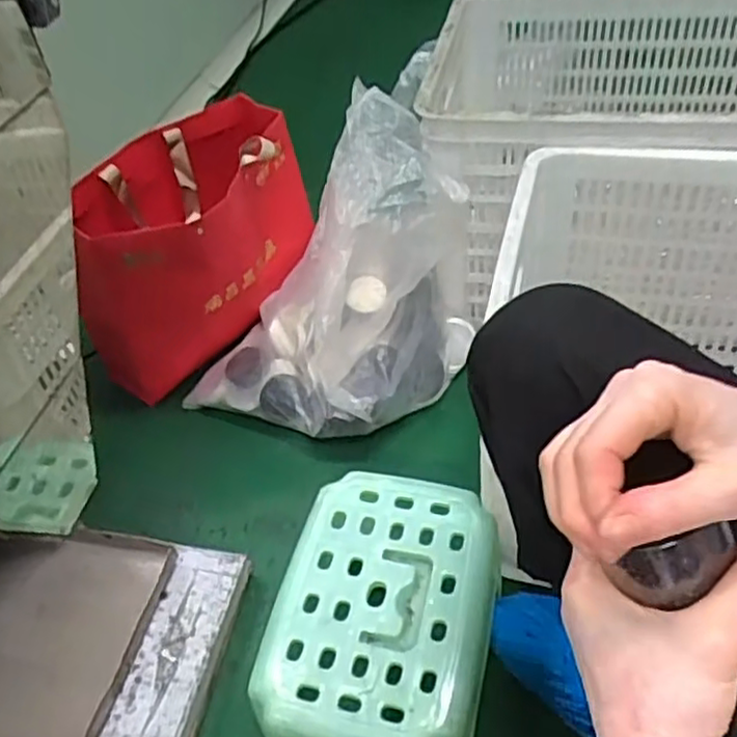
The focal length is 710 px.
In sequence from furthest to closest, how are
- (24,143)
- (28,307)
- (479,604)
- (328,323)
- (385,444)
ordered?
1. (24,143)
2. (385,444)
3. (328,323)
4. (28,307)
5. (479,604)

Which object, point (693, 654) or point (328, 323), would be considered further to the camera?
point (328, 323)

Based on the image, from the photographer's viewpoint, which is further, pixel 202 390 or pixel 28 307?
pixel 202 390

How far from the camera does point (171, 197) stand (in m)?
1.058

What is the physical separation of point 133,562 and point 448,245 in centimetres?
56.0

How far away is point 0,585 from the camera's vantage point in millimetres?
808

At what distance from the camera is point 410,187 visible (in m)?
0.870

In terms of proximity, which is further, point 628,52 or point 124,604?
point 628,52

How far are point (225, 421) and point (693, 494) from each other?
76.5cm

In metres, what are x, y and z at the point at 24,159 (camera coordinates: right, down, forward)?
(-0.529, -0.322, 1.098)

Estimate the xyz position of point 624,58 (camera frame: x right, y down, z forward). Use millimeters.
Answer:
(394, -477, 1099)

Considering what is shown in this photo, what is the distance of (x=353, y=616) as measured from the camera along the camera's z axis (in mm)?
634

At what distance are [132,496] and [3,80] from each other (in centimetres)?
51.3

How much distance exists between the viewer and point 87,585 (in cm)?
80.2

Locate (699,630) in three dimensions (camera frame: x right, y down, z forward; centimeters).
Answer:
(14.6, 11.6, 31.6)

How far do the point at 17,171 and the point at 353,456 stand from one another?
0.696 meters

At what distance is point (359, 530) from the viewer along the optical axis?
68.8 cm

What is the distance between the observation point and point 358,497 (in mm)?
708

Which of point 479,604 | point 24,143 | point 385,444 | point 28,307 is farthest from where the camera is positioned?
point 24,143

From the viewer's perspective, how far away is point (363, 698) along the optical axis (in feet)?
1.910

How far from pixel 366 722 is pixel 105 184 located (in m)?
0.726

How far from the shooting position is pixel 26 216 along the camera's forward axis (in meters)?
1.155

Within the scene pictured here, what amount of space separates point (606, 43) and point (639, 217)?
0.358 metres
